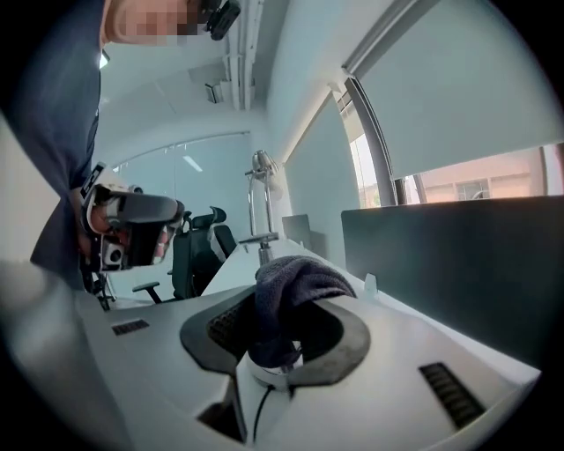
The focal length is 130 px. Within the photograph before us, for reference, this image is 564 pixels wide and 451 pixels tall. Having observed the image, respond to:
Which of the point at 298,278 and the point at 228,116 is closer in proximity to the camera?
the point at 298,278

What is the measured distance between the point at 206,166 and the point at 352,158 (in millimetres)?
1883

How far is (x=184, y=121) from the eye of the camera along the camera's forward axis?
154.7 centimetres

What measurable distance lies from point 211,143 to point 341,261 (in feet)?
7.283

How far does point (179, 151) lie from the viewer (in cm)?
158.5

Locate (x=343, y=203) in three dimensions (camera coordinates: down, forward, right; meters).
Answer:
(-0.117, 0.743, 0.367)

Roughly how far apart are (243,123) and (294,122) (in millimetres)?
1277

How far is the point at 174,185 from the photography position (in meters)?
1.605

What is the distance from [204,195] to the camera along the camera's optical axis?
1.711m

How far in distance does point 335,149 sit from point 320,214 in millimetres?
503

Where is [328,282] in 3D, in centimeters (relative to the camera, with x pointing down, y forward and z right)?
(4.3, 8.8, 3.4)

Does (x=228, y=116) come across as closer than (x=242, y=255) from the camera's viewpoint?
No

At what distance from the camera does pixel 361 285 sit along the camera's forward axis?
395 mm

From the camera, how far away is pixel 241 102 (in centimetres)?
160.8

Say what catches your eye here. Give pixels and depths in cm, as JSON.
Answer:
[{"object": "cloth", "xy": [295, 283], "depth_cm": 8.6}, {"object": "lamp", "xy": [262, 172], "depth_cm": 27.2}]

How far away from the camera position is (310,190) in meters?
1.155

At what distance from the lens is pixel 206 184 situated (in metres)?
1.710

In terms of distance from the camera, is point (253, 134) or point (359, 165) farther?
point (253, 134)
